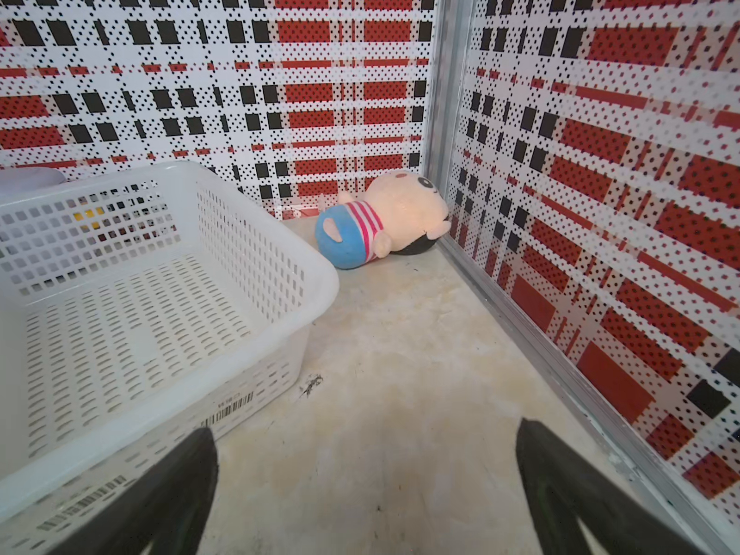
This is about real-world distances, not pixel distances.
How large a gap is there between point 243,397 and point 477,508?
17.2 cm

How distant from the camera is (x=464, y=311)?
1.144 ft

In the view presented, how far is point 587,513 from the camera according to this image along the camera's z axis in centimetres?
6.9

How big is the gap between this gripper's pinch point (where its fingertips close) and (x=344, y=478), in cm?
14.9

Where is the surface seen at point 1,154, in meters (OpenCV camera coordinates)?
(-0.480, -0.149, 0.392)

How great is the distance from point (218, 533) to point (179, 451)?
16.5 centimetres

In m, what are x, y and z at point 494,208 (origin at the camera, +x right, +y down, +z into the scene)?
(0.173, -0.090, 0.434)

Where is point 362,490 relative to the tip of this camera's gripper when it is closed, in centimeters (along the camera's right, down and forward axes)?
(-0.4, 8.7, 11.9)

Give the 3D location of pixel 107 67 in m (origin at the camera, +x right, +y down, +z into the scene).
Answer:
(-0.326, -0.244, 0.376)

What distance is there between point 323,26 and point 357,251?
29.3 centimetres

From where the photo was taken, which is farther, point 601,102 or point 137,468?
point 601,102

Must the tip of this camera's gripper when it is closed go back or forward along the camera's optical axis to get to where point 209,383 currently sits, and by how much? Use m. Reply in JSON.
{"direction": "forward", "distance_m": 0.060}

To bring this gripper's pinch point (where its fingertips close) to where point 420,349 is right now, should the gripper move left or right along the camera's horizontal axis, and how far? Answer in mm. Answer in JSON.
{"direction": "right", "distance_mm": 50}

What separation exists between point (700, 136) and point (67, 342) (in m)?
0.556

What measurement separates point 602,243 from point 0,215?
598 millimetres

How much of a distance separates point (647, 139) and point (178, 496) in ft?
1.146

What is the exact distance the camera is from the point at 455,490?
0.216 meters

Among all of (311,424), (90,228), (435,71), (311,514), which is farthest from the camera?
(435,71)

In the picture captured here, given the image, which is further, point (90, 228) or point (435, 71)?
point (435, 71)

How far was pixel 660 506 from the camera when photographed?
221 millimetres

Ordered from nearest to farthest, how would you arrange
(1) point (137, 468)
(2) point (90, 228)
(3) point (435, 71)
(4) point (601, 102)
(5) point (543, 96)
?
(1) point (137, 468) → (4) point (601, 102) → (5) point (543, 96) → (2) point (90, 228) → (3) point (435, 71)

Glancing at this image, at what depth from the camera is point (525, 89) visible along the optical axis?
348 mm

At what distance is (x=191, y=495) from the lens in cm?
8.3

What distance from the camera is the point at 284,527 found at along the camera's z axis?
19.8 cm

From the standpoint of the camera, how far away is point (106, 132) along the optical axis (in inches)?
16.26

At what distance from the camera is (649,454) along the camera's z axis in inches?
10.76

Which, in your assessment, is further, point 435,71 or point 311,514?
point 435,71
